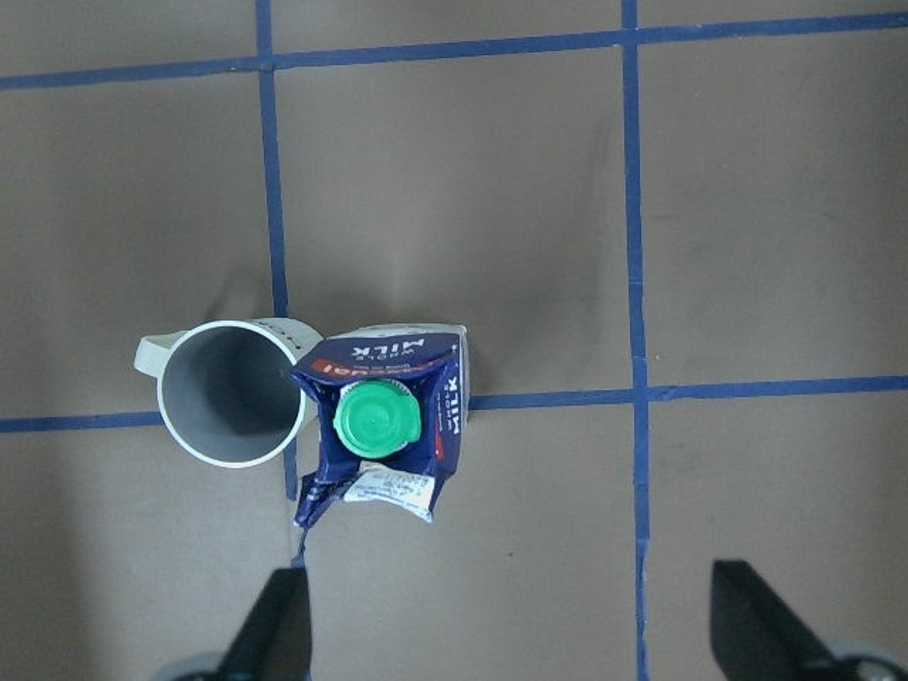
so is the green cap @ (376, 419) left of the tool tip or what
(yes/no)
yes
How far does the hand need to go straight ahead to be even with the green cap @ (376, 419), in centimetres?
Approximately 10.3 cm.
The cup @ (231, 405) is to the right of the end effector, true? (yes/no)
no
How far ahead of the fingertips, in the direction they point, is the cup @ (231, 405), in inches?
Approximately 11.1 in.
